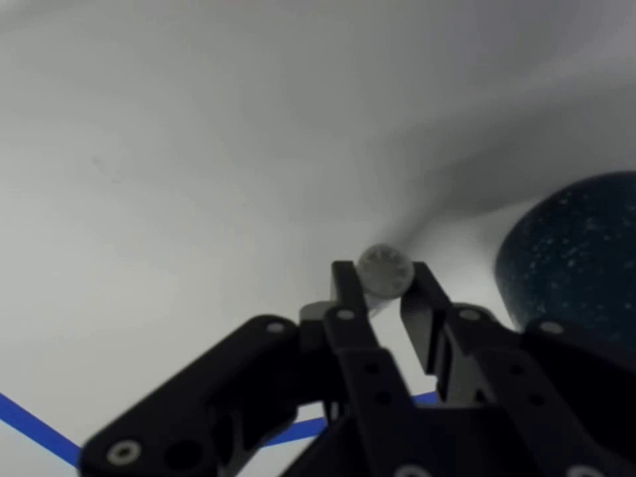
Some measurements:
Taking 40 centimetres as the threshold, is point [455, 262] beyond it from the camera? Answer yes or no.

no

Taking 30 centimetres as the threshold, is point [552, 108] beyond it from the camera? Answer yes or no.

no

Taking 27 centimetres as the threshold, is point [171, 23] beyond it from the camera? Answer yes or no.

no

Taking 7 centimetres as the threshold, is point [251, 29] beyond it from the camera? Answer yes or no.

yes

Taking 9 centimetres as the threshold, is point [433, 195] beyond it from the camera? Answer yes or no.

yes

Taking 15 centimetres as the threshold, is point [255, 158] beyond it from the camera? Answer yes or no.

yes

